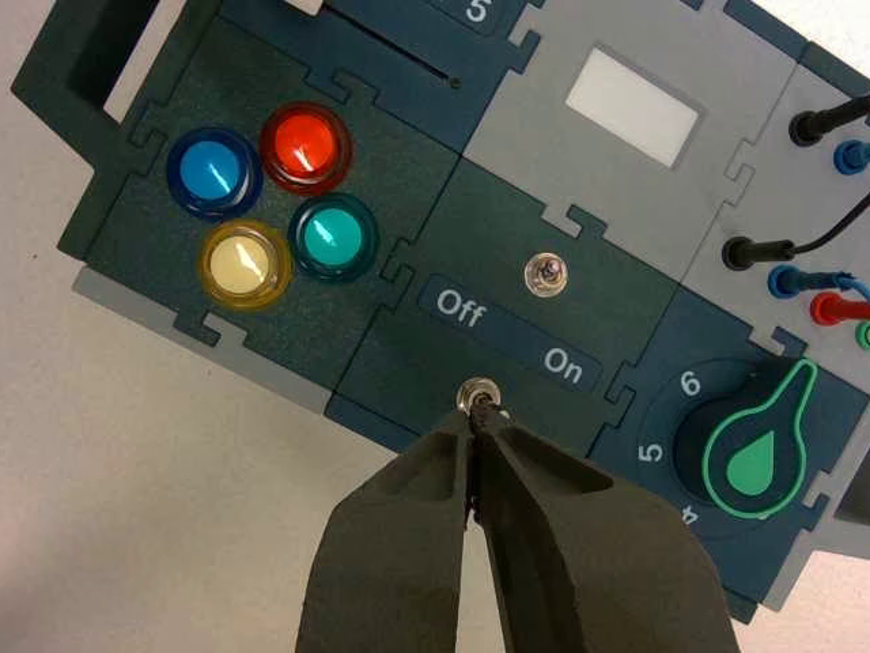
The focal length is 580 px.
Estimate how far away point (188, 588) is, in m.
0.214
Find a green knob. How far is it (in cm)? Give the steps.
Position in the image: (757, 453)
Opposite edges: (733, 514), (750, 377)
Size in pixels = sqrt((750 - 733)**2 + (514 - 377)**2) = 138 px
Real size ~ 5.2 cm
Depth = focal length * real size / size in pixels = 580 * 5.2 / 138 = 21.9 cm
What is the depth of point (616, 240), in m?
0.220
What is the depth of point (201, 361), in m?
0.212
